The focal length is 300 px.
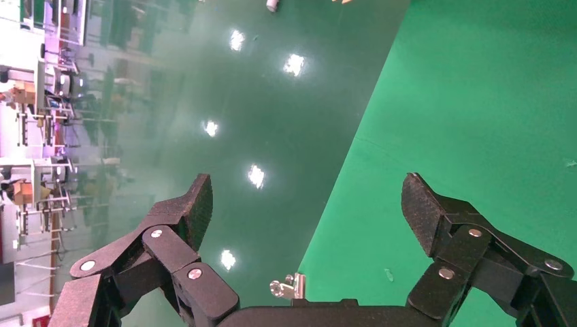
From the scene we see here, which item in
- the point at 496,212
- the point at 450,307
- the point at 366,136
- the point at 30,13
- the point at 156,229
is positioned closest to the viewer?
the point at 450,307

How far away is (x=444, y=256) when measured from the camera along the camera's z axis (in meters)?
0.091

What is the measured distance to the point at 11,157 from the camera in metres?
3.115

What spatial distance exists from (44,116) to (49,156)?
61.5 centimetres

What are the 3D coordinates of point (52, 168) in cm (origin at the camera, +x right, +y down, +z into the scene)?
(-272.0, 1.7, 336.3)

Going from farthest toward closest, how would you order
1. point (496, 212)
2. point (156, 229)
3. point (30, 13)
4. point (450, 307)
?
point (30, 13) → point (496, 212) → point (156, 229) → point (450, 307)

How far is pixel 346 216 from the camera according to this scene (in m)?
0.386

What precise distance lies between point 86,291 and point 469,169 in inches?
12.04

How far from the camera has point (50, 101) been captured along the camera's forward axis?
2.995m

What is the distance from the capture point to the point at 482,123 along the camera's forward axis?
0.893 ft

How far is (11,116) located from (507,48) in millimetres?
4036

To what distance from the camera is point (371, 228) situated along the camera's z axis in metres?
0.362

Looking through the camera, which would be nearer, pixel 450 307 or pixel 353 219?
pixel 450 307

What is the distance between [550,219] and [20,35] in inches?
152.14

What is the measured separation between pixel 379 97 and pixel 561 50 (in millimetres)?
157

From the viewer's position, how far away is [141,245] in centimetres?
10.7

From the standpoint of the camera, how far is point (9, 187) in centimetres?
321.4

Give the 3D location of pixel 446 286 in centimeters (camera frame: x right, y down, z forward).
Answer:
(4.3, 3.2, 8.0)

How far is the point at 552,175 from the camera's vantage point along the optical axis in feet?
0.787

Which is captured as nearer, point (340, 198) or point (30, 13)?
point (340, 198)

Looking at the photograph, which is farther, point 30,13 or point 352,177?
point 30,13

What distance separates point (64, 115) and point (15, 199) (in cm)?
114.2

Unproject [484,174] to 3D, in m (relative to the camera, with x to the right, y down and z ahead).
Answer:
(0.182, 0.006, 0.274)
